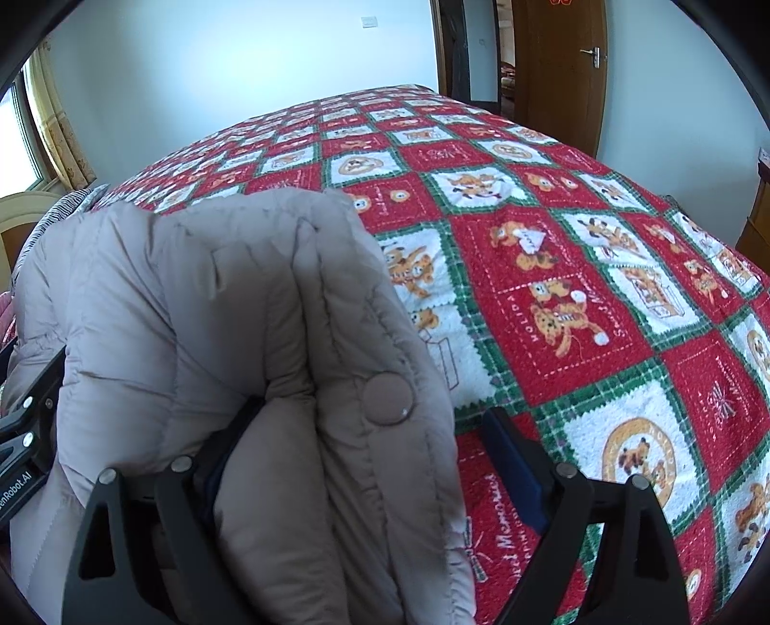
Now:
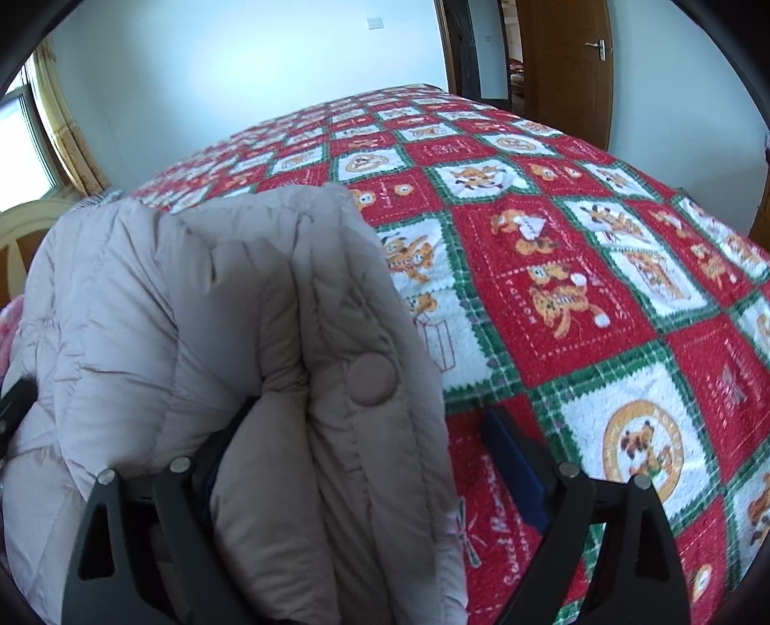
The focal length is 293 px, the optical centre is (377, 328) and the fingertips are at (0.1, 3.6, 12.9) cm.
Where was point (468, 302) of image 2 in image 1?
[470, 319]
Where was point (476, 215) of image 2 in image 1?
[475, 226]
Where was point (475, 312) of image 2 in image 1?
[477, 329]
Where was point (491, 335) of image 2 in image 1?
[493, 353]
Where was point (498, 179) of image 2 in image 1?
[496, 188]
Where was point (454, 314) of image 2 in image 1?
[456, 332]
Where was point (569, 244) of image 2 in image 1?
[568, 260]
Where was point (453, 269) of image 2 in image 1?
[454, 285]
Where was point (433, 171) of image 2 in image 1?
[429, 178]
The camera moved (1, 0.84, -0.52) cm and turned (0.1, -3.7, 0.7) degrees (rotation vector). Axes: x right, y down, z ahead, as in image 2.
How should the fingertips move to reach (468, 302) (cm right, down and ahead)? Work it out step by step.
In image 1: (470, 319)
Lens distortion: small
Without the rotation = (470, 319) rotated by (-0.1, 3.7, -0.7) degrees = (491, 318)
Parallax in x = 491 - 468 = 23 px
Pixels from centre = 491 - 377 = 114 px
Depth = (focal length · move right - pixels from centre · move ahead) / parallax = (293 · 1 - 114 · (-0.52)) / 23 = (293 - (-59.28)) / 23 = 352.28 / 23 = 15.3 cm
Right of the camera ≈ 5.0 cm
Down from the camera ≈ -1.4 cm
Offset = (right, down, depth) - fingertips = (5.0, -1.4, 15.3) - (0.1, 3.6, 12.9) = (4.9, -5.0, 2.4) cm
If I closed now, would that point be between the fingertips? no
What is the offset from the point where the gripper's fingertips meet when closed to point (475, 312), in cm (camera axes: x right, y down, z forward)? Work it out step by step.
In image 1: (477, 329)
Lens distortion: small
Without the rotation = (477, 329) rotated by (-0.1, 3.7, -0.7) degrees = (499, 328)
Parallax in x = 499 - 475 = 24 px
Pixels from centre = 499 - 377 = 122 px
Depth = (focal length · move right - pixels from centre · move ahead) / parallax = (293 · 1 - 122 · (-0.52)) / 24 = (293 - (-63.44)) / 24 = 356.44 / 24 = 14.9 cm
Right of the camera ≈ 5.2 cm
Down from the camera ≈ -0.8 cm
Offset = (right, down, depth) - fingertips = (5.2, -0.8, 14.9) - (0.1, 3.6, 12.9) = (5.1, -4.4, 2.0) cm
If I closed now, would that point be between the fingertips? no
